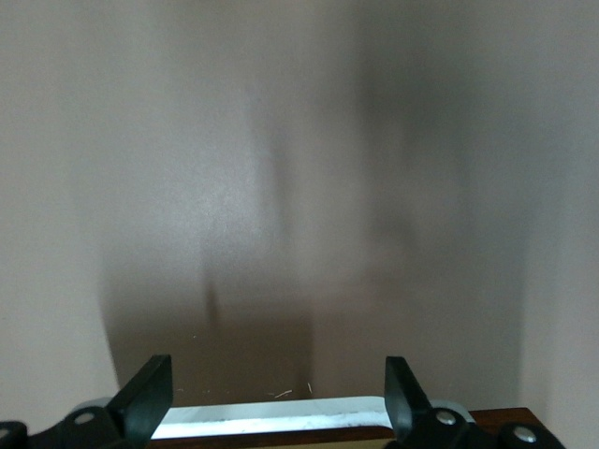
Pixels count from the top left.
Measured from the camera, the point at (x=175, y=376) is 32 cm away.
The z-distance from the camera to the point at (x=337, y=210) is 29 cm.
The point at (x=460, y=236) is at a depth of 30 cm.
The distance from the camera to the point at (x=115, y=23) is 26 cm.
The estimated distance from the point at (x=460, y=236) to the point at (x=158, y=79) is 27 cm.
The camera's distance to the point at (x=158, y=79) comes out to 27 cm.
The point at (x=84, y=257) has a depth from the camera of 30 cm.
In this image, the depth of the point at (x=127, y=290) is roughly 31 cm.
